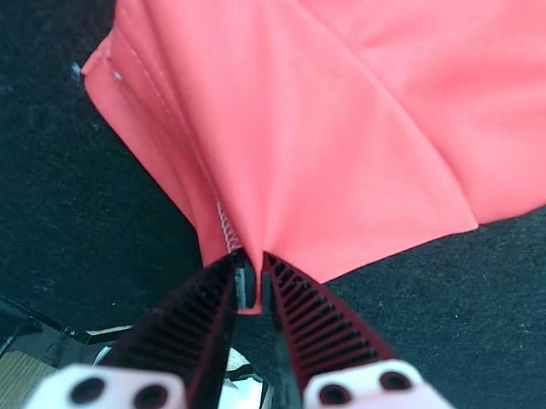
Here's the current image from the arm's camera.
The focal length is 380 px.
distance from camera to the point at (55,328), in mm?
223mm.
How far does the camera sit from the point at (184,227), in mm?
183mm.
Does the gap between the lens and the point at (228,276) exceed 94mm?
Yes.
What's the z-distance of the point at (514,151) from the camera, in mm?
145mm.
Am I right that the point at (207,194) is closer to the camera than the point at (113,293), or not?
Yes.
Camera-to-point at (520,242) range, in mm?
174mm.
